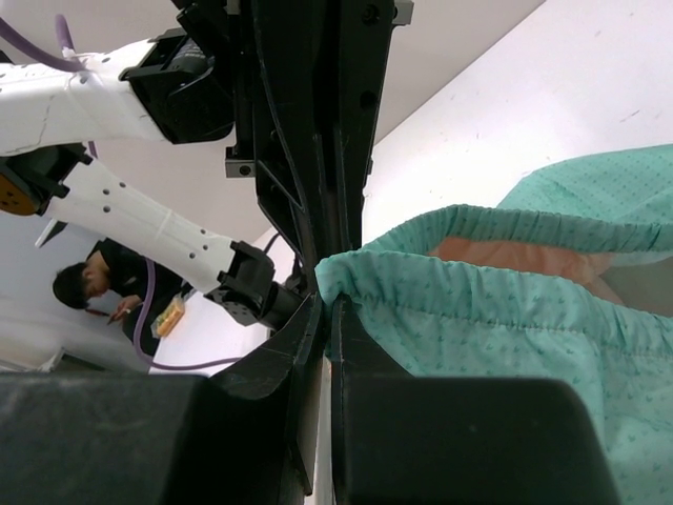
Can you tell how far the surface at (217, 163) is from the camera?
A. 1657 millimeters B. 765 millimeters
B
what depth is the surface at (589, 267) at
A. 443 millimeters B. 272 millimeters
B
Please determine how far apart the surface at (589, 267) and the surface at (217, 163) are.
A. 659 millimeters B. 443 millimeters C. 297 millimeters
A
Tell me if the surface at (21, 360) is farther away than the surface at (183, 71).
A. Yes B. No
A
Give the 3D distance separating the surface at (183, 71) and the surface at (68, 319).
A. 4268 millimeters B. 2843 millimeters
B
